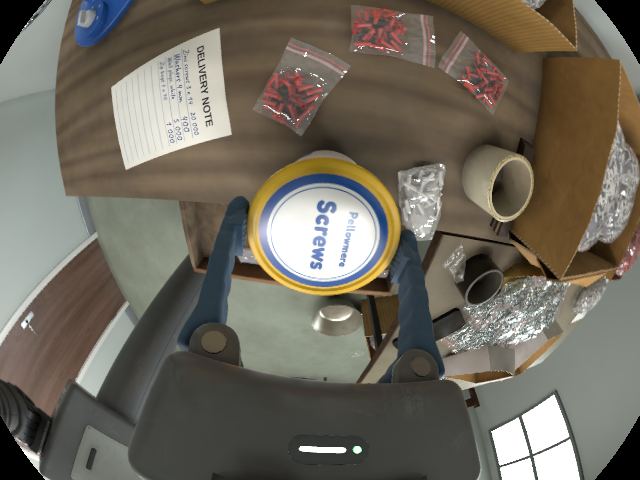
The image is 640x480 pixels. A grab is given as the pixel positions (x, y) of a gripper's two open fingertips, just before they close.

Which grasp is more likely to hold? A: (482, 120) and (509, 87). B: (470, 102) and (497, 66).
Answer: B

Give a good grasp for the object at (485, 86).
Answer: [[461, 57], [500, 104]]

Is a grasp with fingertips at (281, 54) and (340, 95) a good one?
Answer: No

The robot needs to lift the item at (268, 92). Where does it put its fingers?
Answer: [[261, 79], [320, 119]]

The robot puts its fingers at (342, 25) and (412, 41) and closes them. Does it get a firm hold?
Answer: Yes

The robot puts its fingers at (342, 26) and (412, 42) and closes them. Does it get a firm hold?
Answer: Yes

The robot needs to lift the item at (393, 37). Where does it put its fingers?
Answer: [[343, 24], [412, 39]]

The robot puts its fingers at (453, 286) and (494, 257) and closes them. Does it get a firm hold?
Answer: Yes

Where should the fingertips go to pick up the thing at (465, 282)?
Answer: [[453, 288], [493, 256]]

